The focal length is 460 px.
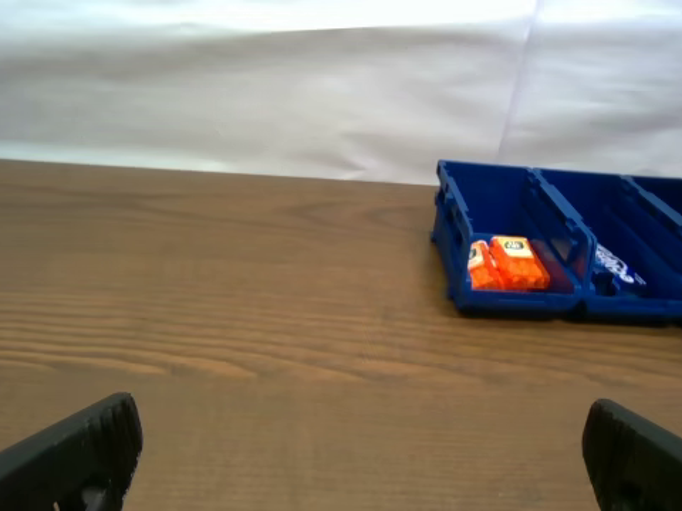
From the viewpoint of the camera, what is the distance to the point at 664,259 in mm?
399

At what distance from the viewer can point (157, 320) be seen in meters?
0.36

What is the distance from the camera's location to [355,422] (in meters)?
0.29

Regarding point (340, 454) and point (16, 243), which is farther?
point (16, 243)

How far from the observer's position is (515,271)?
38.5cm

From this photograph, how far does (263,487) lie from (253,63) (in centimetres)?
44.8

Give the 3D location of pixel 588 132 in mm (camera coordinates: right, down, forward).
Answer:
(310, -153, 565)

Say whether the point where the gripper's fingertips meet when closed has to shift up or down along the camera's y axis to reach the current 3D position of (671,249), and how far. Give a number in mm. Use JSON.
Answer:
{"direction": "up", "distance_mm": 42}

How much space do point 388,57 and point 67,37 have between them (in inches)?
14.24

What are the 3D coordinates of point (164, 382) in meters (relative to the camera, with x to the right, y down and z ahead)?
(-0.118, 0.085, 0.310)

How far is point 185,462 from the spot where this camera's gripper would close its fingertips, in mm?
206

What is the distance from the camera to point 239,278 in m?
0.41

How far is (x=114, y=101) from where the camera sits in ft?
1.82

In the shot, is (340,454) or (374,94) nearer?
(340,454)

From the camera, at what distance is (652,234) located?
16.28 inches

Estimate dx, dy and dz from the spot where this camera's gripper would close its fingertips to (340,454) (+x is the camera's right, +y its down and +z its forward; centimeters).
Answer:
(-0.3, 8.2, 17.4)

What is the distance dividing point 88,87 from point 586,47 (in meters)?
0.58

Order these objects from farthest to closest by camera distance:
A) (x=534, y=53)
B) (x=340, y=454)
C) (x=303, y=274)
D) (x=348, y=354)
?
1. (x=534, y=53)
2. (x=303, y=274)
3. (x=348, y=354)
4. (x=340, y=454)

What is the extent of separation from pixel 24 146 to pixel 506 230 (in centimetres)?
59.3

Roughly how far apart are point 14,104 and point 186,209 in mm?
259

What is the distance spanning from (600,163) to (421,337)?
0.40 m

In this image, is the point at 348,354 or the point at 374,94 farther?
the point at 374,94

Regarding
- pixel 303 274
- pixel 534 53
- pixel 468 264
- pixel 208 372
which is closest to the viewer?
pixel 208 372

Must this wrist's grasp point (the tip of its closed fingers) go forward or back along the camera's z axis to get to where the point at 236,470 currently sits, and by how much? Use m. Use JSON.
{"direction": "forward", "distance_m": 0.163}

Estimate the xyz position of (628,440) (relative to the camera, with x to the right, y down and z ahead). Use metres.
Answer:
(0.049, 0.031, 0.076)

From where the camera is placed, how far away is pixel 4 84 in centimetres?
54.7

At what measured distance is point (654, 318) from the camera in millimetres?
381
